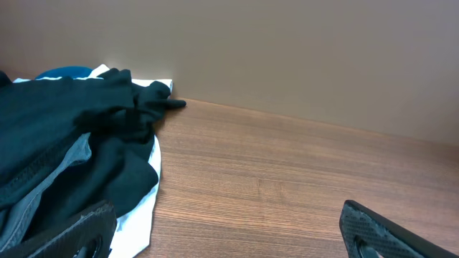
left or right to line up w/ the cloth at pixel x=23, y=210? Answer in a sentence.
The cloth at pixel x=23, y=210 is positioned to the gripper's left.
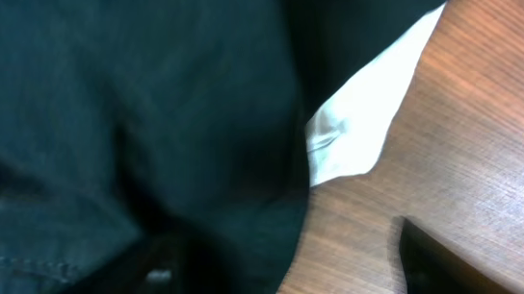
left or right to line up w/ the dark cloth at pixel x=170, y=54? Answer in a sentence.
The dark cloth at pixel x=170, y=54 is positioned to the gripper's left.
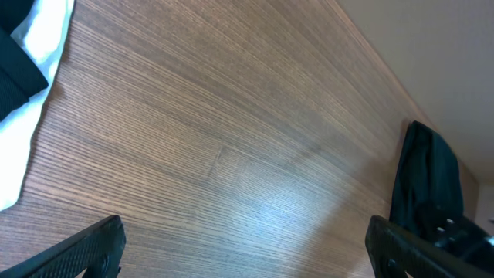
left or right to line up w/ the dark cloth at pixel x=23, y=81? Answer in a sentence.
The dark cloth at pixel x=23, y=81 is positioned to the gripper's left.
